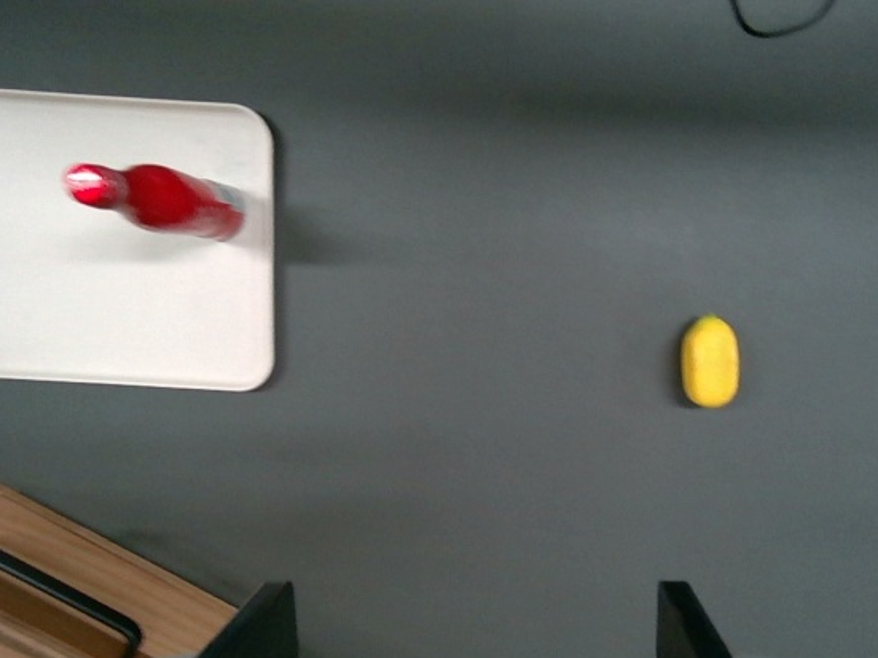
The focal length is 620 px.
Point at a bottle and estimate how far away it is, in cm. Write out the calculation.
Pixel: (158, 198)
Endpoints: (144, 226), (163, 167)
Size in pixels = √((163 − 144)² + (226 − 167)²) = 62 px
Physical size ≈ 4.7 cm
Distance = focal length × physical size / size in pixels = 620 × 4.7 / 62 = 47.0 cm
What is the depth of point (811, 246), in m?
0.590
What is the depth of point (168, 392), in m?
0.605
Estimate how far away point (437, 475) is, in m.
0.624
